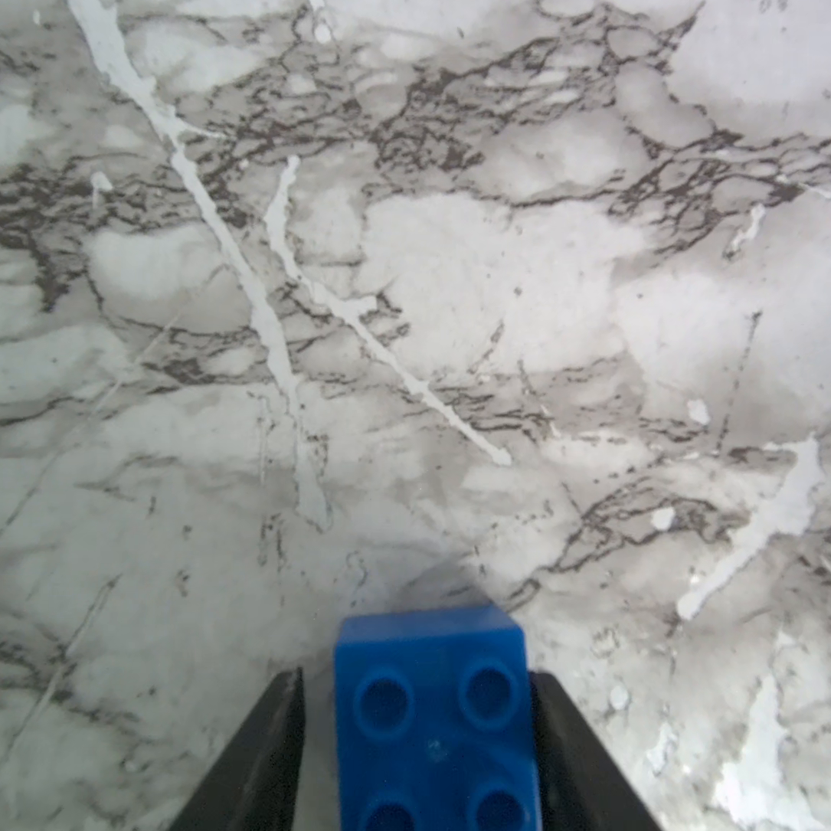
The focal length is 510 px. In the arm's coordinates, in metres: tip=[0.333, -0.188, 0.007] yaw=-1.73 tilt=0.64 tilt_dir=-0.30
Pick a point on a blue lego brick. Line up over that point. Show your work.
Blue lego brick: pixel (434, 732)
Going straight down, the gripper lands at: (407, 697)
Gap right in the image ≈ 0.003 m
Gap up in the image ≈ 0.001 m
Image right, in the arm's axes = (cos(yaw), sin(yaw)) = (cos(-1.73), sin(-1.73)) = (-0.159, -0.987)
Image up, in the arm's axes = (-sin(yaw), cos(yaw)) = (0.987, -0.159)
Move = gap right · image right + gap up · image up = 0.003 · (-0.159, -0.987) + 0.001 · (0.987, -0.159) = (0.001, -0.003) m
New position = tip + move = (0.333, -0.188) + (0.001, -0.003) = (0.334, -0.191) m
Length of the move = √(0.001² + (-0.003)²) = 0.003 m
Already lined up (within 0.02 m)? 0.003 < 0.02, so yes
